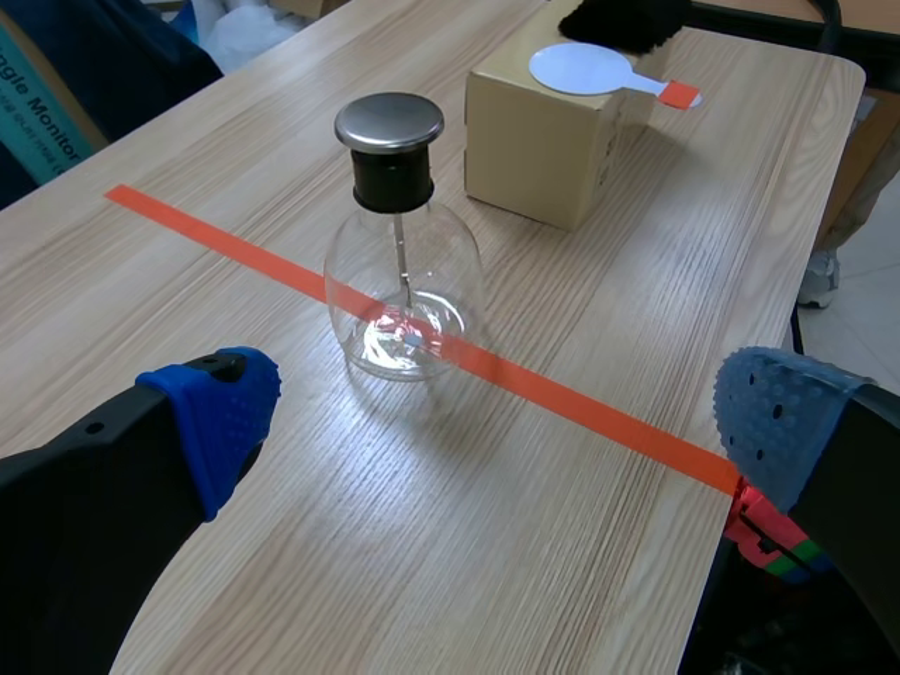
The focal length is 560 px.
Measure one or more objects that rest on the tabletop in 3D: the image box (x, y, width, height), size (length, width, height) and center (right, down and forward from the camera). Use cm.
- clear glass bottle: [325, 93, 159, 288], [8.3, 5.6, 15.4], [-2.6, -3.9, 29.9] cm

